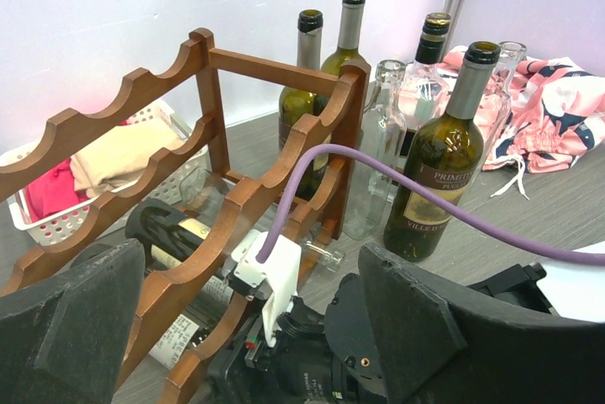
(1) If a box is put right beside the pale printed label near <168, 349> on its left-hand side in the picture, is it horizontally closer to the olive-green wine bottle near <448, 140> than the pale printed label near <168, 349> is?
Solution: no
(2) If a bug swapped left and right in a detector, which object would it wrongly call the right one, the olive-green wine bottle near <448, 140> or the pale printed label near <168, 349>?
Solution: the pale printed label
